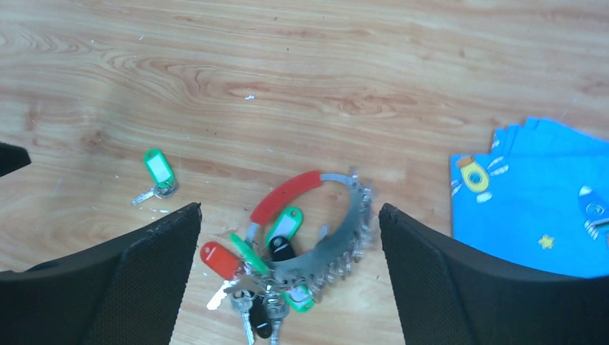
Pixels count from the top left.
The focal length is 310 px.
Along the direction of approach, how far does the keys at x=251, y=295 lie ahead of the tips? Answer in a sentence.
It's 1.7cm.
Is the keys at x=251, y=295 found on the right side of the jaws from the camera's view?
no
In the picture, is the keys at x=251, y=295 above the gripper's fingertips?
No.
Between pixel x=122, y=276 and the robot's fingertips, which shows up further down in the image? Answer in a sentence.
In the image, pixel x=122, y=276 appears further down.
